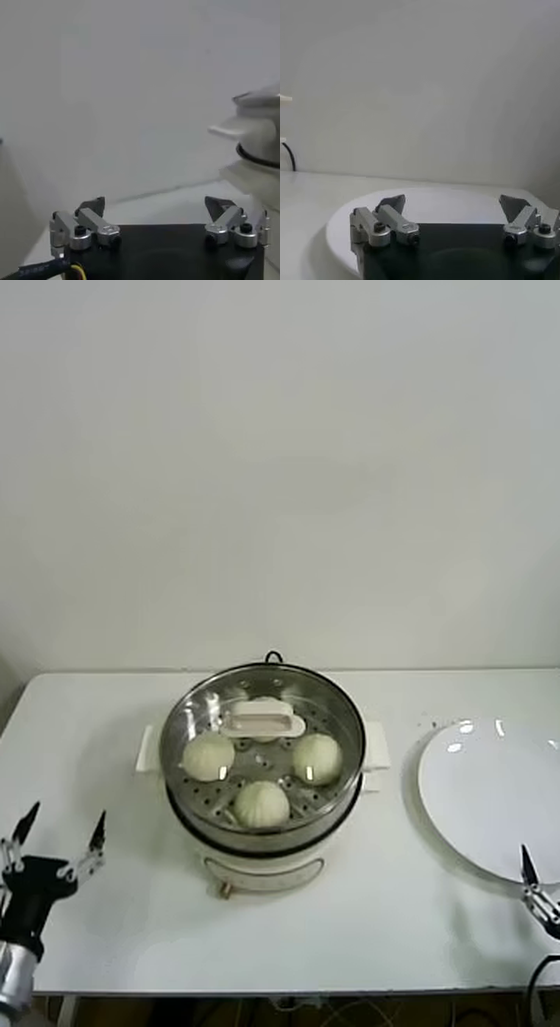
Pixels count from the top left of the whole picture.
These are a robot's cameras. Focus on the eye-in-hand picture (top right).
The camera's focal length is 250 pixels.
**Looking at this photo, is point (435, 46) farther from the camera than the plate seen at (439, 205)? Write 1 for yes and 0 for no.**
1

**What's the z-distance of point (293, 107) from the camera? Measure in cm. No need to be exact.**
roughly 69 centimetres

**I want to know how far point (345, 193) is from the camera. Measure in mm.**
roughly 555 millimetres

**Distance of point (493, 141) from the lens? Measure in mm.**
roughly 701 millimetres

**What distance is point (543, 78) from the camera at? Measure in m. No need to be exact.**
roughly 0.68 metres

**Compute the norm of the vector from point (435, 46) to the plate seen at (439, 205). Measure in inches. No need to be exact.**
roughly 16 inches

